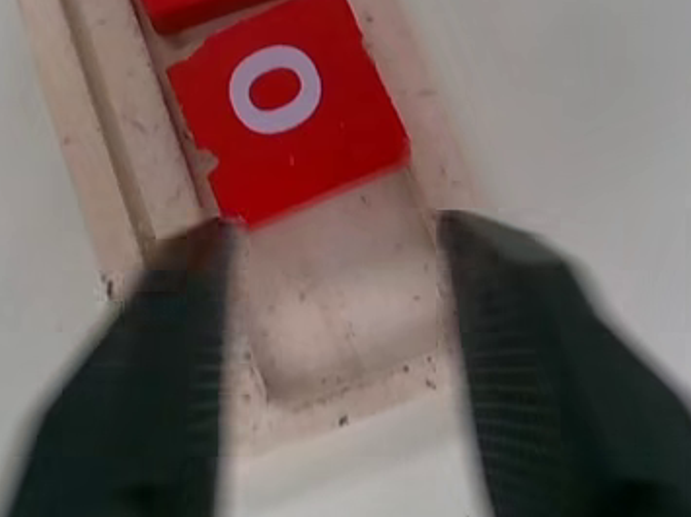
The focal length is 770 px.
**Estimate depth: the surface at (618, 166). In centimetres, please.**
13.4 centimetres.

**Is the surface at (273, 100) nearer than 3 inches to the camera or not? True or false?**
False.

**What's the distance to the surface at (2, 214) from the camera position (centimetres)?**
13.3 centimetres.

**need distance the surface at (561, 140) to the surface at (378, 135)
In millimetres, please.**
38 millimetres.

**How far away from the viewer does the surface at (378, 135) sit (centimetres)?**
11.5 centimetres.

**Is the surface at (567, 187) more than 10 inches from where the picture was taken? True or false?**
False.

